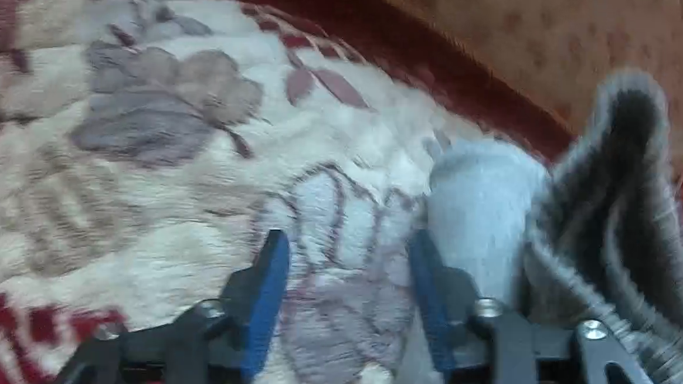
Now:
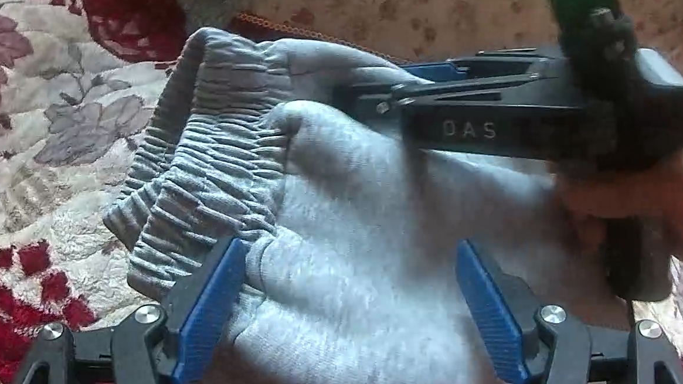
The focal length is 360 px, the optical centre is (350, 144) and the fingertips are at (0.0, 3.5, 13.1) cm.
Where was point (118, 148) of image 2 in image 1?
[219, 148]
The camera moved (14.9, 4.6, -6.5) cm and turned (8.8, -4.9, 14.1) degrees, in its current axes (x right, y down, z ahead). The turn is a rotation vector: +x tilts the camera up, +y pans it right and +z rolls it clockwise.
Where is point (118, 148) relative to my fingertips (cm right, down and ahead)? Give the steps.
Same point in image 1: (219, 148)
Lens distortion: too large to triangulate
Depth by eye ≈ 26.7 cm
Right of the camera ≈ -20.2 cm
Down from the camera ≈ 0.3 cm
From the fingertips = (right, down, depth) - fingertips = (-20.2, 0.3, 26.7) - (0.0, 3.5, 13.1) = (-20.2, -3.2, 13.6) cm
Between the fingers? no
